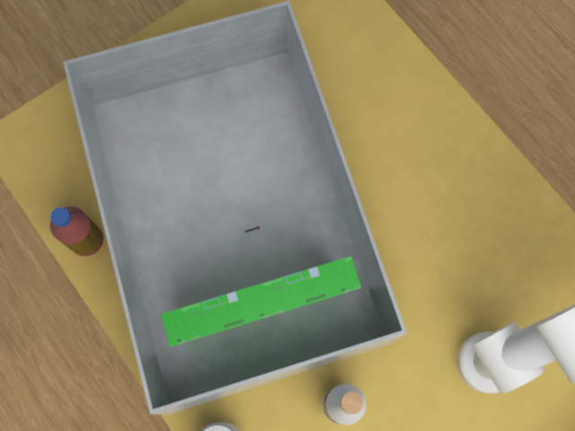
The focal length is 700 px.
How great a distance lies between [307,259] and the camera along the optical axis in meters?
1.262

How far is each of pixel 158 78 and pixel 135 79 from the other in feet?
0.150

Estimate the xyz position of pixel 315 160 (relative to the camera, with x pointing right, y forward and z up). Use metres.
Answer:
(0.053, 1.314, 0.104)

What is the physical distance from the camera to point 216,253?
1264mm

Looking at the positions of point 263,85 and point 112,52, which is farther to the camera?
point 263,85

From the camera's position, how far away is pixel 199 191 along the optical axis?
51.02 inches

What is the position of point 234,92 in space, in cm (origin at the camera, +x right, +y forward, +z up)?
(-10.1, 135.2, 23.8)

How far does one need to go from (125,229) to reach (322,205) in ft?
1.193

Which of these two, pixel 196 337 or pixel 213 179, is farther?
pixel 213 179

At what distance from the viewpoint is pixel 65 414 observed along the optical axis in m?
2.025

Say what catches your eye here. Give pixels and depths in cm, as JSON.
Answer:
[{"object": "box", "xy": [260, 301], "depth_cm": 103.3}]

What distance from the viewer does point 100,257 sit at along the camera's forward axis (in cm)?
126.4

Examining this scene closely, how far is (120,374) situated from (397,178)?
1.154 metres

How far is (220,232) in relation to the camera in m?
1.275

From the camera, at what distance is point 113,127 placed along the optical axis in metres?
1.330

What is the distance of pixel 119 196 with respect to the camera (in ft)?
4.242

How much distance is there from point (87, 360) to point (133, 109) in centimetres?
100.6

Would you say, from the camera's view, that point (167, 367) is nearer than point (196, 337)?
No
